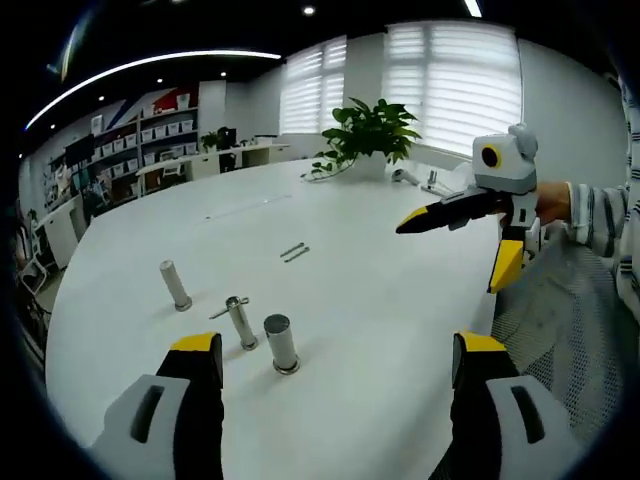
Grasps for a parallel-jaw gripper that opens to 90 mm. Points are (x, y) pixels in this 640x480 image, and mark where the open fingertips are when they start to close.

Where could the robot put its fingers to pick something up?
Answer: [[161, 291], [188, 278]]

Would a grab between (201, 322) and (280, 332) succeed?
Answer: No

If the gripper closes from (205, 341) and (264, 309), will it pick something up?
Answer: Yes

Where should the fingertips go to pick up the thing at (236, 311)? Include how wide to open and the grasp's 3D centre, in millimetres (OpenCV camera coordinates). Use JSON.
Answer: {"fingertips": [[203, 331], [270, 320]], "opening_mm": 68, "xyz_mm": [-90, 75, 169]}

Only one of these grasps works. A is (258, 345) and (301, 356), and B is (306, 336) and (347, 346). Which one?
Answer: A

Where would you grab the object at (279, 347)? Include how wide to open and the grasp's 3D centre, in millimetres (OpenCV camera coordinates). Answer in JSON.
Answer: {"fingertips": [[257, 350], [305, 341]], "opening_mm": 42, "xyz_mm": [-44, 84, 158]}

